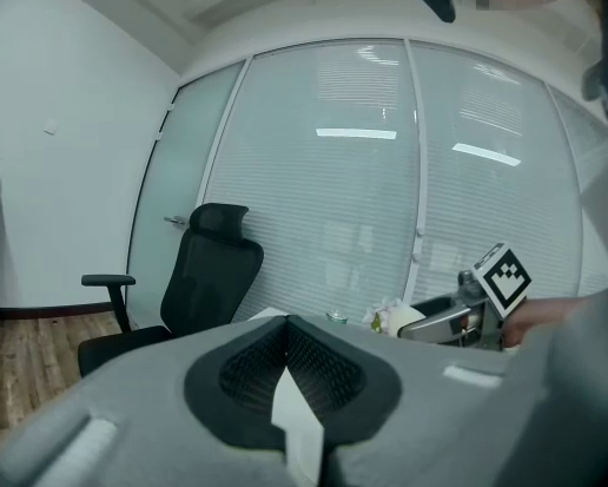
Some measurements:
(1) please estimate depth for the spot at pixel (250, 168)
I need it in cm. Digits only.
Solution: 86.6
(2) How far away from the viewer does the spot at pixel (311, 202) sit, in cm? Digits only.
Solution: 77.2
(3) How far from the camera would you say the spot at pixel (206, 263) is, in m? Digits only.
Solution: 0.728
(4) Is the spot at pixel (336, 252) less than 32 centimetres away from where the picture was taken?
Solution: No
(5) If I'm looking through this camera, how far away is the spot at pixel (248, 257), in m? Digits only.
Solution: 0.686
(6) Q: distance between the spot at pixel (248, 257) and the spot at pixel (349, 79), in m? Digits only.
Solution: 1.059
